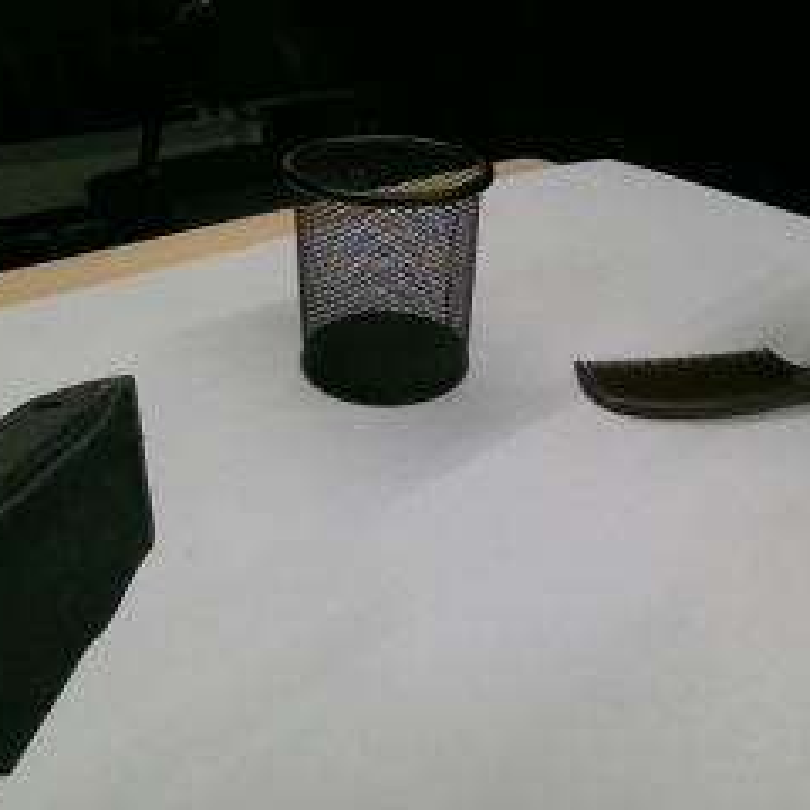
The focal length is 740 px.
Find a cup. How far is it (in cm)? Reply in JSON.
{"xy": [372, 281], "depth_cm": 30.2}
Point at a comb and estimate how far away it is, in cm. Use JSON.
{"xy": [730, 383], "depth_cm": 35.5}
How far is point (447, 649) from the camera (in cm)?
22.7
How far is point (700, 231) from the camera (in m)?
0.55
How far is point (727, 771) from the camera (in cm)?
19.9
